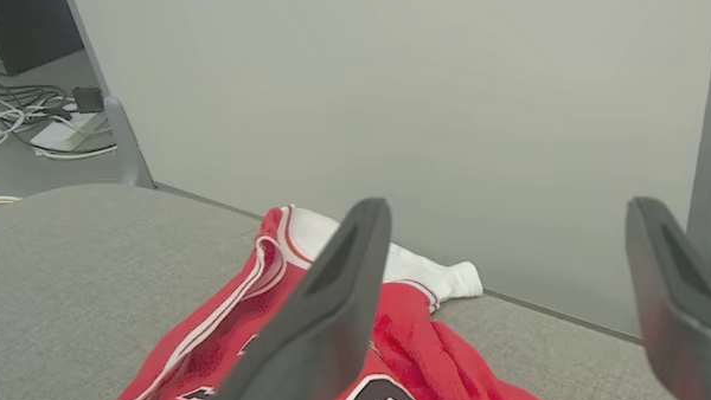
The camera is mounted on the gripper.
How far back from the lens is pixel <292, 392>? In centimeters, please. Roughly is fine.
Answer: approx. 8 cm
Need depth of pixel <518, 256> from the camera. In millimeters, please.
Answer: approx. 700 mm
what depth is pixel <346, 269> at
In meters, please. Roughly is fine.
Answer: approx. 0.09 m
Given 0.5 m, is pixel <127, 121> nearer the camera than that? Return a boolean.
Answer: false
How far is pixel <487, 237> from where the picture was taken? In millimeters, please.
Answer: approx. 716 mm
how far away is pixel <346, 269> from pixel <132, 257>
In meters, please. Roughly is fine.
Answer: approx. 0.41 m
